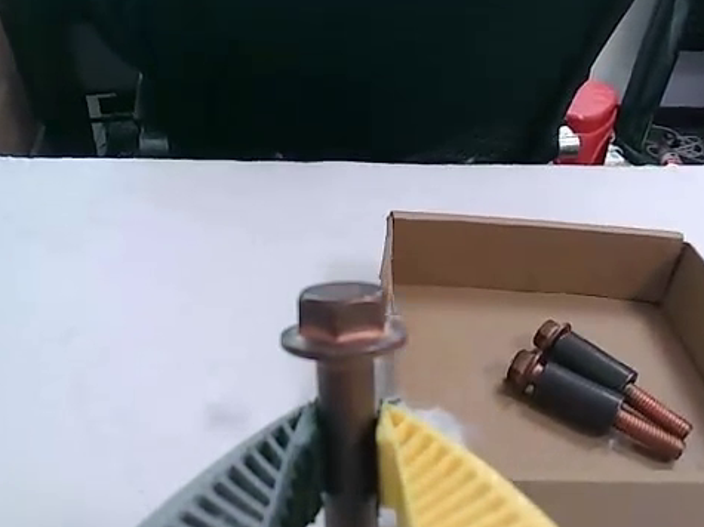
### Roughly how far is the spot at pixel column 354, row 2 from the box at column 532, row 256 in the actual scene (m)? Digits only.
0.305

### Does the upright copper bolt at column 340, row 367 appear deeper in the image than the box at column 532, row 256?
No

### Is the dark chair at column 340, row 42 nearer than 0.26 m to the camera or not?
No

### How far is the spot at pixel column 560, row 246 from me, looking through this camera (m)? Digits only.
0.330

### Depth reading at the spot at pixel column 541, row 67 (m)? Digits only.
0.639

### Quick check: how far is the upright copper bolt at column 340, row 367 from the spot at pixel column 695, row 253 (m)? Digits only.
0.274

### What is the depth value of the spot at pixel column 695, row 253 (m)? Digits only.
0.324

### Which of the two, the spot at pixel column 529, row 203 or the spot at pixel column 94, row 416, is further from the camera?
spot at pixel column 529, row 203

